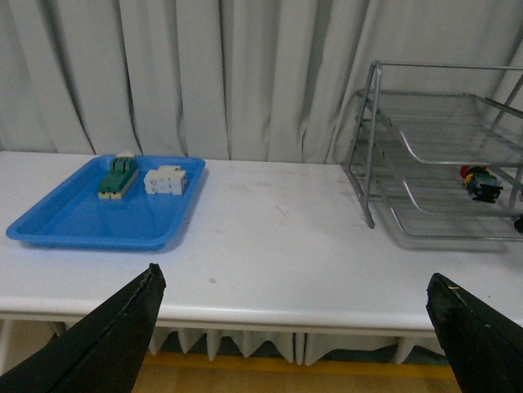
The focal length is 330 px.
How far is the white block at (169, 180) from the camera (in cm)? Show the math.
Physical size ≈ 8.4 cm
Endpoints: (144, 180), (187, 180)
Size in the image = 187 - 144 = 43 px
Distance from the camera = focal length * physical size / size in the image = 330 * 8.4 / 43 = 64.5 cm
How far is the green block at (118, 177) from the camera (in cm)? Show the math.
Physical size ≈ 4.9 cm
Endpoints: (109, 172), (130, 184)
Size in the image = sqrt((130 - 109)^2 + (184 - 172)^2) = 24 px
Distance from the camera = focal length * physical size / size in the image = 330 * 4.9 / 24 = 67.4 cm
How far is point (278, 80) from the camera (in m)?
0.681
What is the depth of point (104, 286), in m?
0.442
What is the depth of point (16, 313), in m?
0.420
